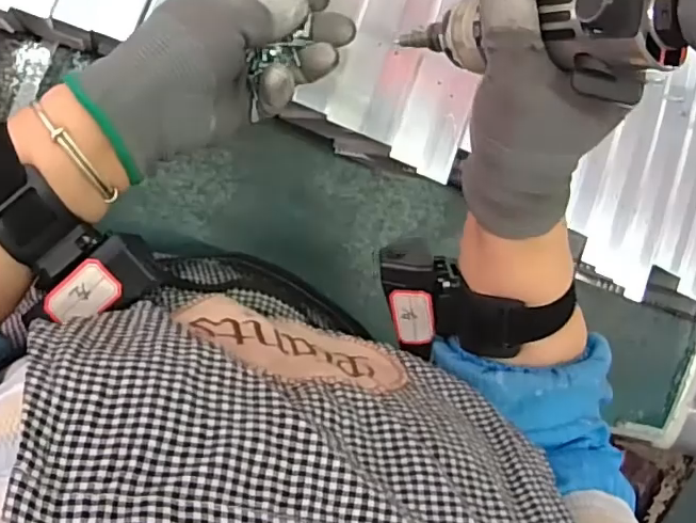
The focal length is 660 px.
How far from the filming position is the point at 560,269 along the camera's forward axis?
1.104 ft

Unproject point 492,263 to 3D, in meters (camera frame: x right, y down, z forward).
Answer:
(0.073, 0.002, 0.326)

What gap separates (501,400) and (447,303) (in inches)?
2.49

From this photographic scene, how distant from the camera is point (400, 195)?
21.69 inches

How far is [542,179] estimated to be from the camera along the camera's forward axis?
294 millimetres

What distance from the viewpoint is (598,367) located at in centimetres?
34.9

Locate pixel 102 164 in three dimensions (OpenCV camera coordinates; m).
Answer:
(-0.114, -0.044, 0.288)

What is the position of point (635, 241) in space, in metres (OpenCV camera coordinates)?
(0.864, -0.034, 1.826)

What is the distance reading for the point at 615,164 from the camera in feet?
5.61

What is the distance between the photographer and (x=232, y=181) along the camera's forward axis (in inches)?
19.13

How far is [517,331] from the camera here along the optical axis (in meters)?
0.34

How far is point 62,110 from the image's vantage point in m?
0.27

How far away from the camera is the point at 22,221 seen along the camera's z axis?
0.873 ft
